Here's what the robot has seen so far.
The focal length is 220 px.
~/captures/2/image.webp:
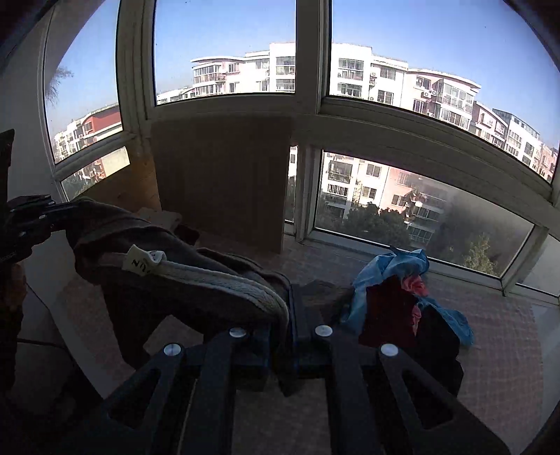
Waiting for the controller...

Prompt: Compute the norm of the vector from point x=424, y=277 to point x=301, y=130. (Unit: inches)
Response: 23.0

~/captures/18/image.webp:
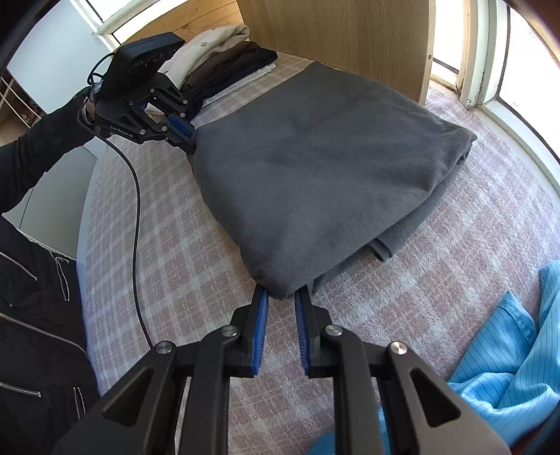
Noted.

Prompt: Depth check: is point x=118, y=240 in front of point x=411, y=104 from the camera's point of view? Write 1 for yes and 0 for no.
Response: 0

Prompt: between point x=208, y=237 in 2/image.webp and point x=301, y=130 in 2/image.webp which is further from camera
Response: point x=208, y=237 in 2/image.webp

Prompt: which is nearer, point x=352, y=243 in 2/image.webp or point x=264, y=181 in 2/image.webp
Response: point x=264, y=181 in 2/image.webp

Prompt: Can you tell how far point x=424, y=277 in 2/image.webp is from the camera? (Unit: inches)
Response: 22.7

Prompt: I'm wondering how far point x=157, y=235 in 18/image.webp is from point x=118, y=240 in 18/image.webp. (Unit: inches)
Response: 4.1

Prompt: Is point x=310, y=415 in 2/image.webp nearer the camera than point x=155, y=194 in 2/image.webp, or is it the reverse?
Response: point x=310, y=415 in 2/image.webp

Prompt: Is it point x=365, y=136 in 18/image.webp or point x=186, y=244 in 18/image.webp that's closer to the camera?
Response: point x=365, y=136 in 18/image.webp

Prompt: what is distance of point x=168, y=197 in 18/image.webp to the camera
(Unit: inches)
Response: 9.4

